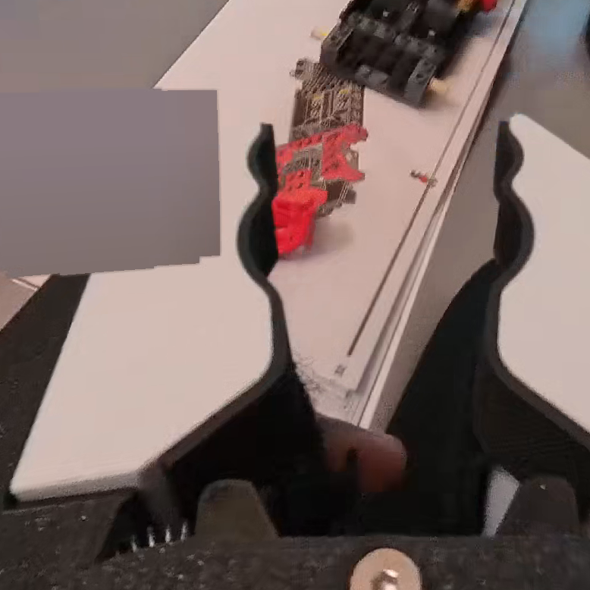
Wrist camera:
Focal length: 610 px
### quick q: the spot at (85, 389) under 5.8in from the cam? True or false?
True.

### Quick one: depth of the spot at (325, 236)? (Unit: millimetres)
Approx. 228mm.

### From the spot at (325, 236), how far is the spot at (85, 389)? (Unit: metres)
Approx. 0.157m.

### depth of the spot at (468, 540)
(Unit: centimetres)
Approx. 5.7cm.

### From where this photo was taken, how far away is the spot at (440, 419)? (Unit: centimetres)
Approx. 18.7cm.

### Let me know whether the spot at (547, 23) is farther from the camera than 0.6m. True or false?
False.

